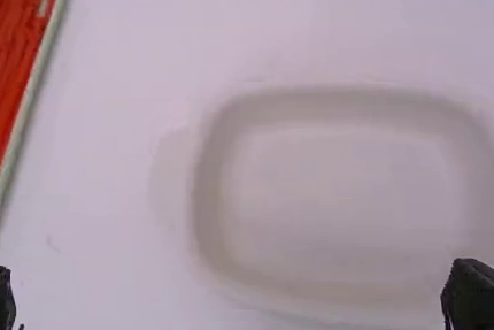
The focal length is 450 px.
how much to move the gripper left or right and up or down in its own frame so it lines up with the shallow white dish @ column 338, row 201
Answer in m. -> 0.072 metres to the right / 0.106 metres down
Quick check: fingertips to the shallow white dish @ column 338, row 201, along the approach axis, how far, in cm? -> 17.8 centimetres
